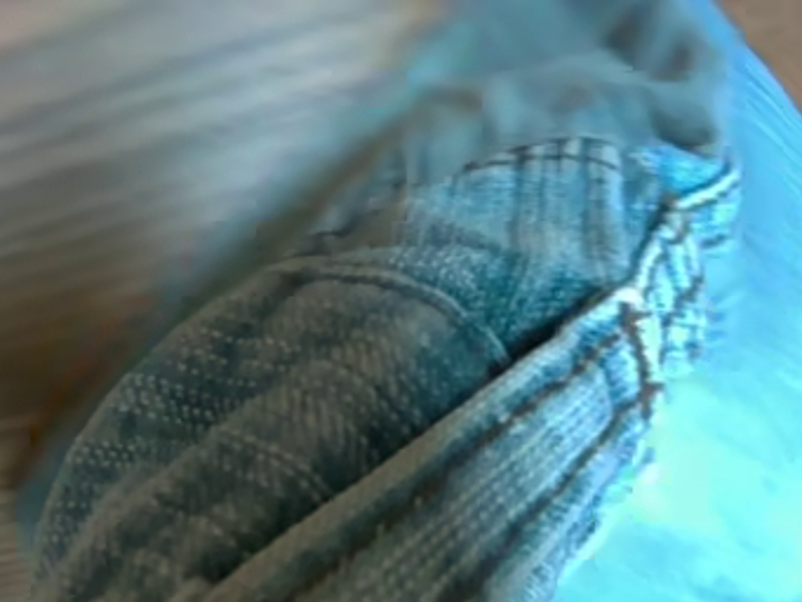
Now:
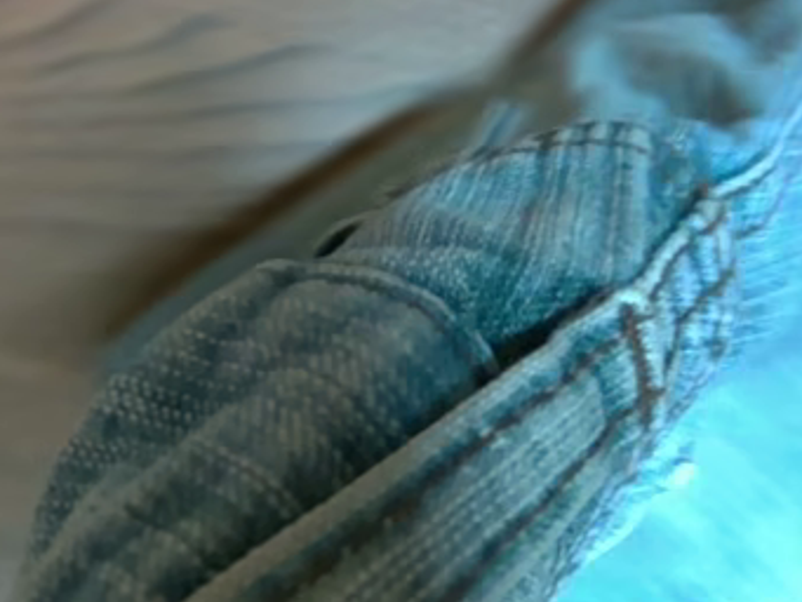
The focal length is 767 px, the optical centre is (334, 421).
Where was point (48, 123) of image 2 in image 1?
out of view
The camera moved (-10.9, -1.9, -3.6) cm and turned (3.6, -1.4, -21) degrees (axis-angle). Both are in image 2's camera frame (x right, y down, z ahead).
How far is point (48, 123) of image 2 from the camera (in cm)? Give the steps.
In image 1: out of view, so can't triangulate
Estimated depth: about 25.2 cm
